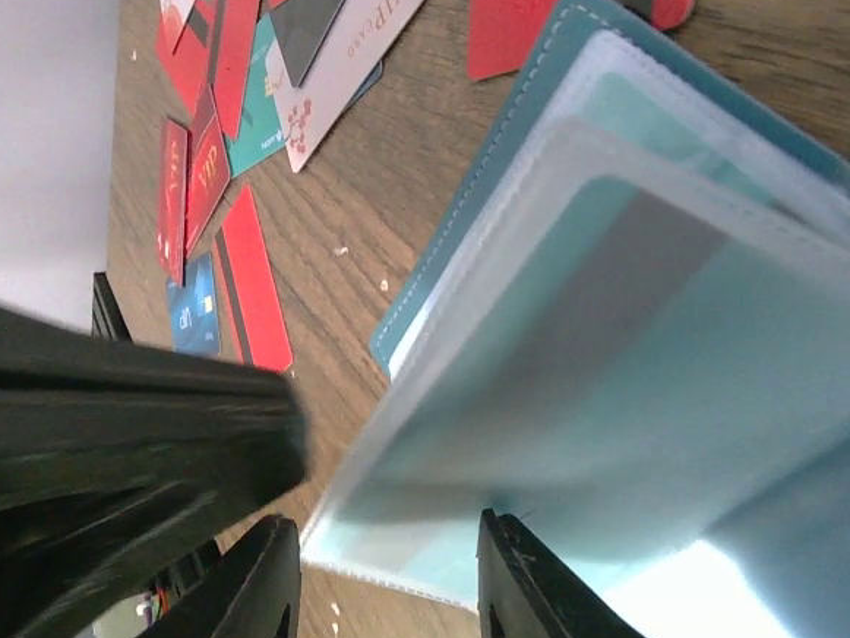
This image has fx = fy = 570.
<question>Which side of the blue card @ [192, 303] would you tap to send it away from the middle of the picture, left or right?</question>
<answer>Right.</answer>
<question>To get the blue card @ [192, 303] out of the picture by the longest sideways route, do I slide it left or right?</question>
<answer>Right.</answer>
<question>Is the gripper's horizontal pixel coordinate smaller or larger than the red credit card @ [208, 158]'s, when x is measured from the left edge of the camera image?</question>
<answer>Larger.</answer>
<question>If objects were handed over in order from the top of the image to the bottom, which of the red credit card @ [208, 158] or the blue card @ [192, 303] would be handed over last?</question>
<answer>The blue card.</answer>
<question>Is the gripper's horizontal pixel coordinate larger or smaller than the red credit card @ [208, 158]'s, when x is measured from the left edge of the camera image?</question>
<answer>Larger.</answer>
